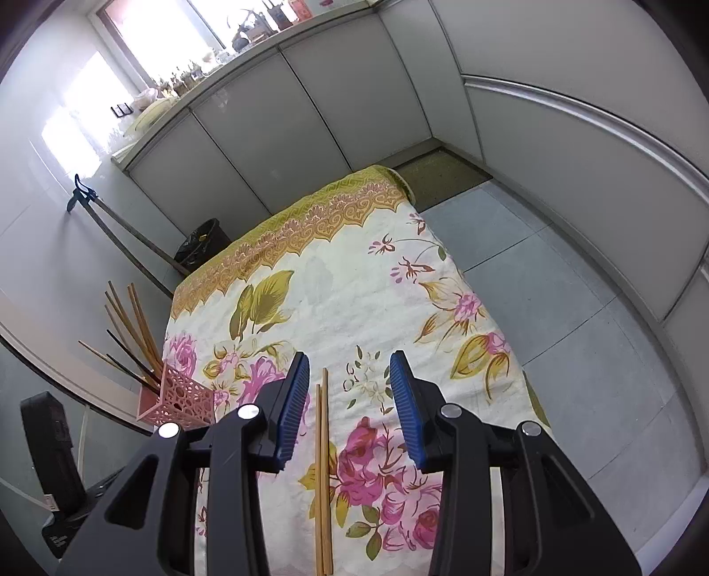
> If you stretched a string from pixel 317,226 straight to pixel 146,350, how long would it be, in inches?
about 14.4 in
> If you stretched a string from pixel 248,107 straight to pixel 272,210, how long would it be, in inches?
about 18.7 in
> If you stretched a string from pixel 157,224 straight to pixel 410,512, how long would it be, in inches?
about 50.0 in
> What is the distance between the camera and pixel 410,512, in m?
about 0.178 m
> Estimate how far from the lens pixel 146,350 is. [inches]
about 11.3 in
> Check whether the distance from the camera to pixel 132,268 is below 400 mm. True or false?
false
